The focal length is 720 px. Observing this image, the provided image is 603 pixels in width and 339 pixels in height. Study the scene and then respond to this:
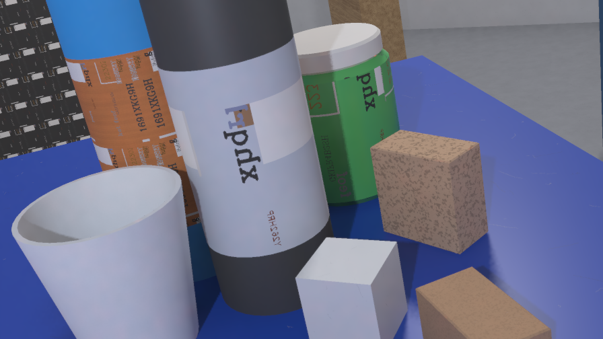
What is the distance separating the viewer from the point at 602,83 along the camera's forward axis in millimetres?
2241

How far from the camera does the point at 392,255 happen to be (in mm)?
372

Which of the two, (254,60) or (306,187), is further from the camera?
(306,187)

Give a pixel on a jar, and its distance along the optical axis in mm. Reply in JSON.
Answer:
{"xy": [347, 105], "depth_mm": 488}

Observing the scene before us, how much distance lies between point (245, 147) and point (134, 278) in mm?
87

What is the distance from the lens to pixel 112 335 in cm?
37.2

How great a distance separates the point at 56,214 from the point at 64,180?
295 mm

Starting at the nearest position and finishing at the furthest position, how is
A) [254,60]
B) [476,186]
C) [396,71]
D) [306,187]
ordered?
[254,60] < [306,187] < [476,186] < [396,71]

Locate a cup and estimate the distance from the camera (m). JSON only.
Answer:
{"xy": [118, 264], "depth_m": 0.350}

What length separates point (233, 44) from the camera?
0.35 m

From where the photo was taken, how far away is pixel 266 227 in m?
0.39

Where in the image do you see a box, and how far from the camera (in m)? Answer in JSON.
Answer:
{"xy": [431, 189], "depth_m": 0.430}

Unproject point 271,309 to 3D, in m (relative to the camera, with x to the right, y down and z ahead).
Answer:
(-0.017, 0.081, 0.414)

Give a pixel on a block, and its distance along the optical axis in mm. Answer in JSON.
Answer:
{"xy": [352, 290], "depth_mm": 352}

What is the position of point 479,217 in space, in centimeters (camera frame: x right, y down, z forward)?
(11.0, 3.0, 44.2)

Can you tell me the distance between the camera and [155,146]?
1.407ft

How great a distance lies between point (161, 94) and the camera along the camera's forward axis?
419mm

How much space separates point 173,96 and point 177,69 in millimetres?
18

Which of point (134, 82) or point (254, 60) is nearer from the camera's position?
point (254, 60)

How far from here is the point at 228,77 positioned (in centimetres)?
35.8

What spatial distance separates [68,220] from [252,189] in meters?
0.11
